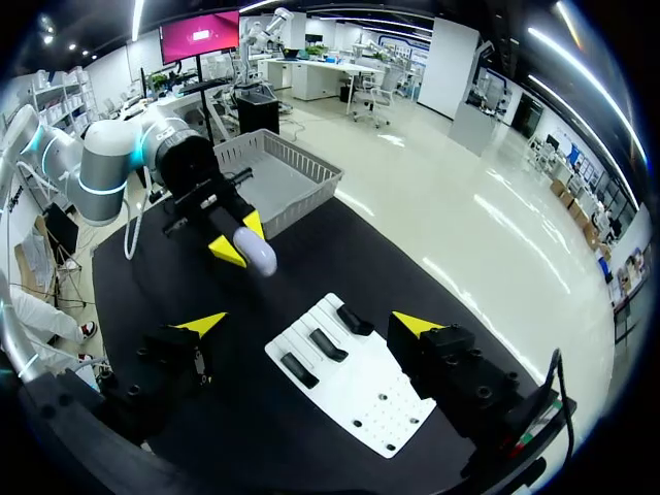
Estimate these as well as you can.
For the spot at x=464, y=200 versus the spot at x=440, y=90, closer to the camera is the spot at x=464, y=200.
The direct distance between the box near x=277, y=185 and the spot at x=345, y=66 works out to 300.1cm.
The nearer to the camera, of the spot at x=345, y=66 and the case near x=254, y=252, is the case near x=254, y=252.
